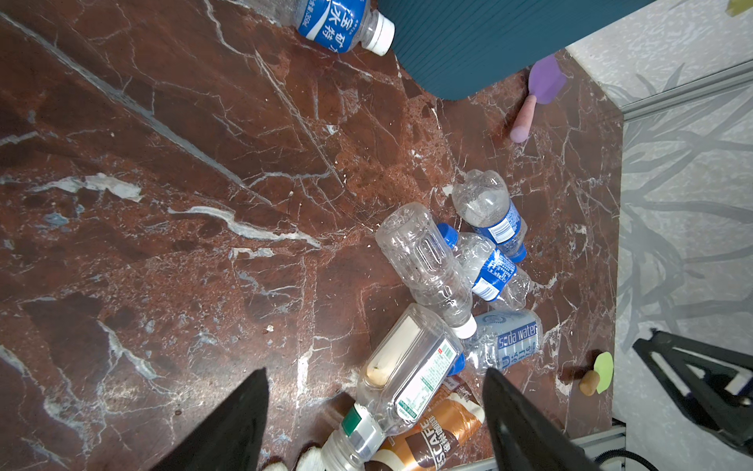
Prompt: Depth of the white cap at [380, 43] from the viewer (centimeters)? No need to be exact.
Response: 27 cm

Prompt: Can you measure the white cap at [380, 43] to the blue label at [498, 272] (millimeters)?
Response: 281 mm

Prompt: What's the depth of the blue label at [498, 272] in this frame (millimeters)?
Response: 336 mm

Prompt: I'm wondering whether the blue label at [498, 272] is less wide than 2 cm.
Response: no

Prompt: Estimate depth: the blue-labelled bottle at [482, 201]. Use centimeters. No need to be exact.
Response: 31 cm

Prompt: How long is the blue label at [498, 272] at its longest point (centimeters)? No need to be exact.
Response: 6 cm

